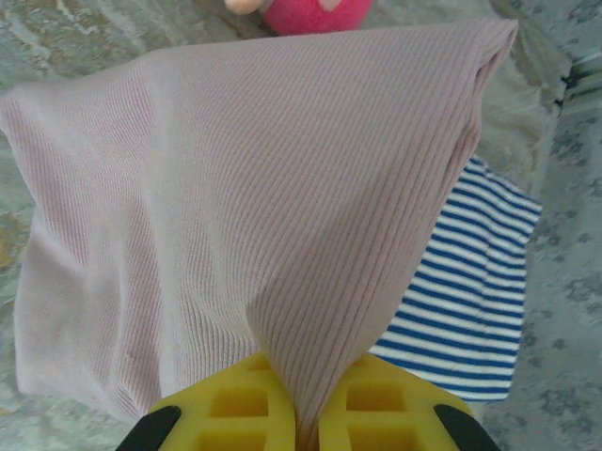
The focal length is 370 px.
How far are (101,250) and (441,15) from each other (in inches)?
12.81

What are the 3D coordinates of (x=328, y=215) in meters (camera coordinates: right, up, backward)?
(0.006, 0.002, -0.080)

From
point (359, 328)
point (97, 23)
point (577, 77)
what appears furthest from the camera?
point (577, 77)

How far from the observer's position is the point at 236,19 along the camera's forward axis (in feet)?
0.79

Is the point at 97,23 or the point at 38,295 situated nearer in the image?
the point at 38,295

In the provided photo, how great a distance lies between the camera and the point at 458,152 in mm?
79

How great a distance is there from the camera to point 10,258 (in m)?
0.20

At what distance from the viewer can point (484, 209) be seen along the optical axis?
26.5 centimetres

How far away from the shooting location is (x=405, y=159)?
3.09 inches

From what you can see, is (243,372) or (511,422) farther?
(511,422)

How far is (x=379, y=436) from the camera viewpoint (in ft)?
0.19

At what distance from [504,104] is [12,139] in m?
0.39

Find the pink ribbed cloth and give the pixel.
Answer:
(235,188)

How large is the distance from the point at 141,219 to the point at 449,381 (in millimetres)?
222

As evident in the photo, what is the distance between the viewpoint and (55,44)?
203mm

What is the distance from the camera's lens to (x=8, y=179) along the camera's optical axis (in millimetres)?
195

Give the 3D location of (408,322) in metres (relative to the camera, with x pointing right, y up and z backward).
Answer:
(0.068, -0.062, -0.236)

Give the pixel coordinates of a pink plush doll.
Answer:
(301,11)

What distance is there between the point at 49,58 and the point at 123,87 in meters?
0.10
